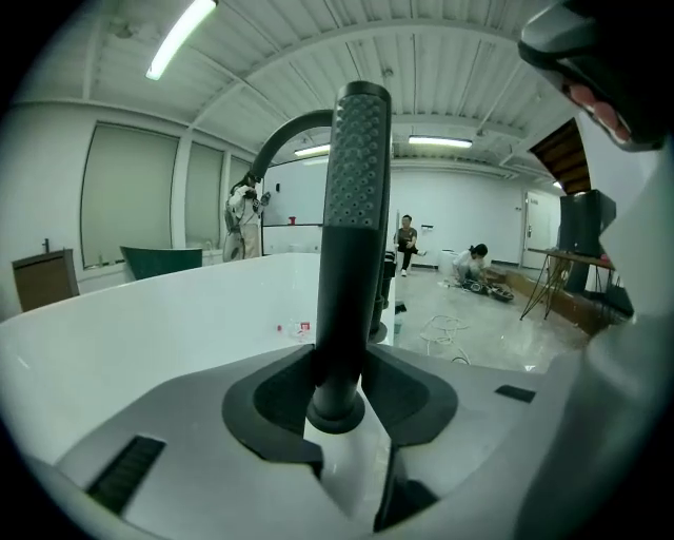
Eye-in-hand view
Camera-to-spot at pixel 435,235 range, in meters?
Roughly 5.50 m.
Give me the depth of the spot at pixel 212,224. Give it in meters.
3.99 m, roughly.
Give the 3D distance separating the spot at pixel 212,224 and the spot at pixel 200,264. Give it in meters.
About 1.75 m, straight-line.
which is deeper the spot at pixel 471,190 or the spot at pixel 200,264
The more distant is the spot at pixel 471,190.
What distance is the spot at pixel 418,158 from the camera at, in meters?
That's 4.84 m.
